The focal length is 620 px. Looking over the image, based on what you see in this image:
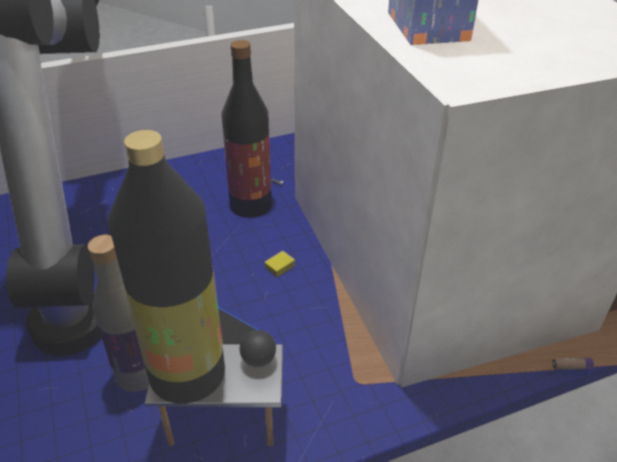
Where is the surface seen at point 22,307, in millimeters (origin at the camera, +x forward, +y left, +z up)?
(792, 373, -100)

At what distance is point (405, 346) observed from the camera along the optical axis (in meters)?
0.760

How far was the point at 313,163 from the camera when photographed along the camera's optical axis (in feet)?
3.163

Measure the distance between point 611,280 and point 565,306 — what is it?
6.9 cm

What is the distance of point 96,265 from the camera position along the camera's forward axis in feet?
2.209

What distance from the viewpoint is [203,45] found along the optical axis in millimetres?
1100

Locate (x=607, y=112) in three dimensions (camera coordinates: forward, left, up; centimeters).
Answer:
(61.2, -29.3, 11.7)

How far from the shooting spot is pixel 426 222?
632mm

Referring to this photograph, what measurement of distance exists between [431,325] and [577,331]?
0.260m

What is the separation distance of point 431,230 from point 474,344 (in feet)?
0.776

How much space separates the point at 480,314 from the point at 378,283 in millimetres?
131

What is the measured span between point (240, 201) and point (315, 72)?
28.5 cm

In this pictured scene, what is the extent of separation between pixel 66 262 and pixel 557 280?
617 mm

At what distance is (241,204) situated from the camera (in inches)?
41.64

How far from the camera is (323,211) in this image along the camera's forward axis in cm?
96.5

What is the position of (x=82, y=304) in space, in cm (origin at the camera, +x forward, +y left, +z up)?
(79.9, 29.7, -9.7)

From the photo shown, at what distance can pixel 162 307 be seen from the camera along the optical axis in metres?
0.572

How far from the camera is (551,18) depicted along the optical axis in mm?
698
